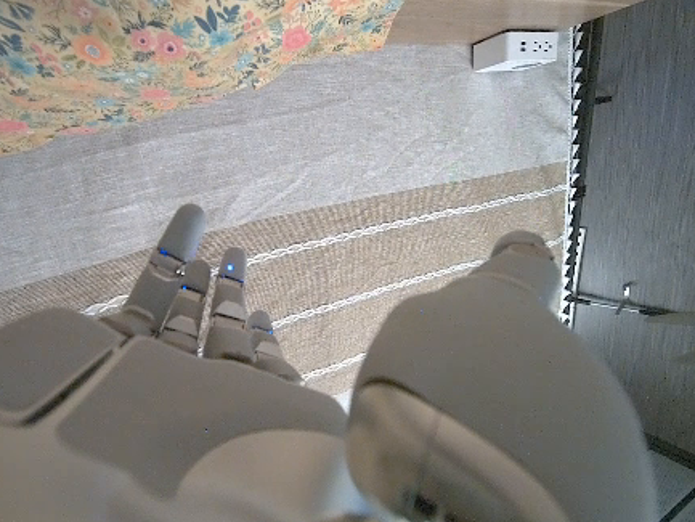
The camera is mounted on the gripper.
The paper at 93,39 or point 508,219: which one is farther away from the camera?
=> Point 508,219.
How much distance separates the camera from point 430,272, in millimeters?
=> Around 747 millimeters.
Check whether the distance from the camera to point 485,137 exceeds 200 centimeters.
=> No.
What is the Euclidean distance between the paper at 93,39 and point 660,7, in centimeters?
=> Around 226.7 centimeters.
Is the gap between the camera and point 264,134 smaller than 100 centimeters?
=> Yes.
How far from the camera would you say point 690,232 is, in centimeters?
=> Around 173.3 centimeters.
